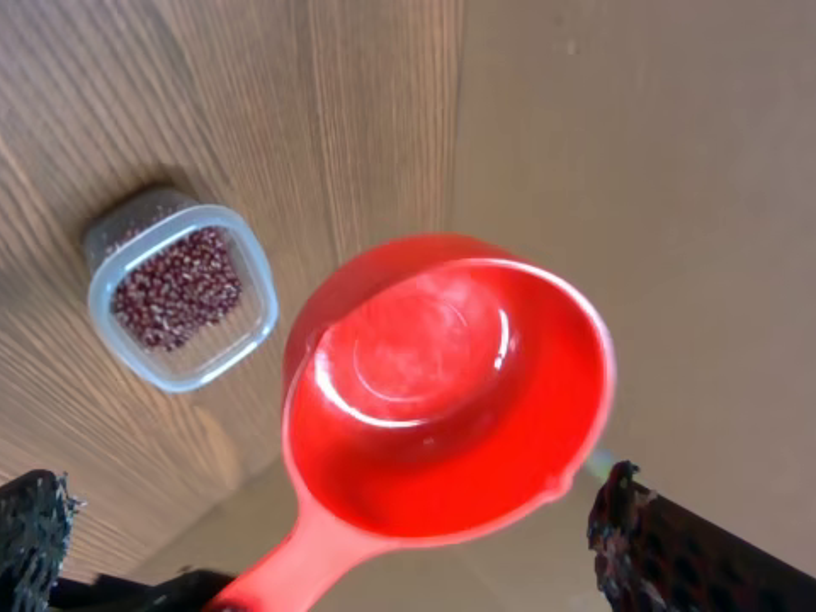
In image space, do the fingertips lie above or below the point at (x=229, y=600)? The fingertips appear above the point at (x=229, y=600) in the picture.
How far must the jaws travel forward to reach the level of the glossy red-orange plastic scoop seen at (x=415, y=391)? 4.5 centimetres more.
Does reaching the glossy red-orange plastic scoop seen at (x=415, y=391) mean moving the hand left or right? Going by the photo, right.
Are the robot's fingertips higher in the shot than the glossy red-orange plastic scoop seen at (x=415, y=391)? No.
